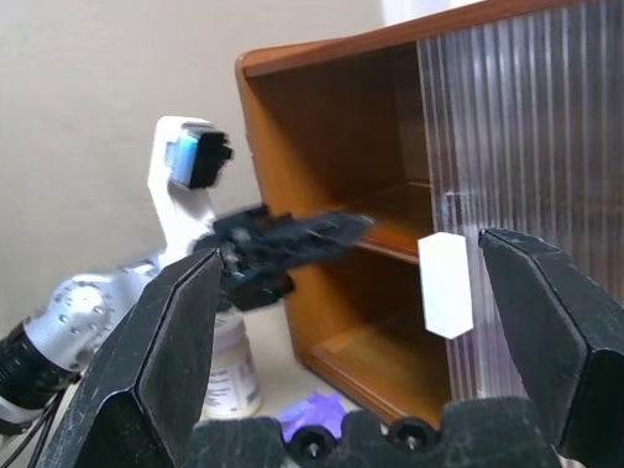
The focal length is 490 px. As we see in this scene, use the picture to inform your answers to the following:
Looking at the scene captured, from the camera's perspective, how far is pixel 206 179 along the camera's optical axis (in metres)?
0.298

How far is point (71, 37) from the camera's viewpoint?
0.737m

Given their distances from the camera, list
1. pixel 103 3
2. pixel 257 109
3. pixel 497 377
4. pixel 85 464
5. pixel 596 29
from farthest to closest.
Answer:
1. pixel 103 3
2. pixel 257 109
3. pixel 497 377
4. pixel 596 29
5. pixel 85 464

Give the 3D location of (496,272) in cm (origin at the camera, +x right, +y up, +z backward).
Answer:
(3.9, -0.8, -10.5)

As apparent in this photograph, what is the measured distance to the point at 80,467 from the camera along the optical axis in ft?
0.198

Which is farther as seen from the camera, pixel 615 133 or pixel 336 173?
pixel 336 173

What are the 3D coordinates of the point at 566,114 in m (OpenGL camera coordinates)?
(0.118, 0.056, -0.225)

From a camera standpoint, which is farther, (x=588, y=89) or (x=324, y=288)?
(x=324, y=288)

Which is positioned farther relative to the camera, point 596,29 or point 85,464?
point 596,29

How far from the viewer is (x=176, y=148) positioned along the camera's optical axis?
28.2cm

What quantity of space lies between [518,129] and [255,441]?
229 millimetres

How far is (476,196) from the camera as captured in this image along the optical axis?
0.904ft

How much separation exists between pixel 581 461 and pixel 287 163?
0.405 metres

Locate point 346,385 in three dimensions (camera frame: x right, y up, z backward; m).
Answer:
(0.032, -0.141, -0.454)

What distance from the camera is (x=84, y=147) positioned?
776mm

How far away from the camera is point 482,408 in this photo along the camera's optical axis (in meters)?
0.063

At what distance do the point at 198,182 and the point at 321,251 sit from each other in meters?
0.087

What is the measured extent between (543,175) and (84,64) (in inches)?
29.35

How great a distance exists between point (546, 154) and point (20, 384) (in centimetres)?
34.7

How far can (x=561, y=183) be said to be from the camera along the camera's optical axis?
0.236 metres

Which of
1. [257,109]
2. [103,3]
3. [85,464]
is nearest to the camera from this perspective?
[85,464]

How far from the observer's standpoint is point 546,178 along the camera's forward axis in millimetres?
240

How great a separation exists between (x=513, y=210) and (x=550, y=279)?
190 mm
